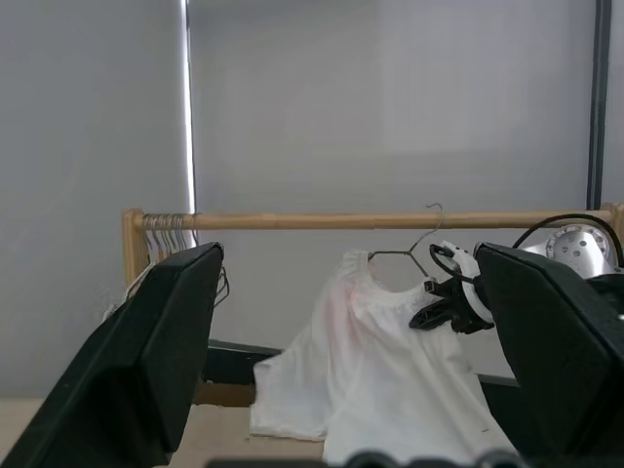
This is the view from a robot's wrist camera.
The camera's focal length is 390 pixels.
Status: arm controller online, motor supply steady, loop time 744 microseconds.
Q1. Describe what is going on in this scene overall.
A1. Two dark gripper fingers frame a view of a wooden clothes rack in front of pale grey blinds or panels. A white garment hangs partly from a wire hanger, with another robot gripper beside it on the right. More hangers are bunched together at the left end of the rack.

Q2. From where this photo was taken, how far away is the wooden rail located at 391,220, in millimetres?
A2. 649

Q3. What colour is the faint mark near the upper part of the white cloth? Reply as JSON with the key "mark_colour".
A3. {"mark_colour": "pink"}

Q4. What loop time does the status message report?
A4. 744 microseconds

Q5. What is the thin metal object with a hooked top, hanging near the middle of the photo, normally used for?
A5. Hanging up clothes

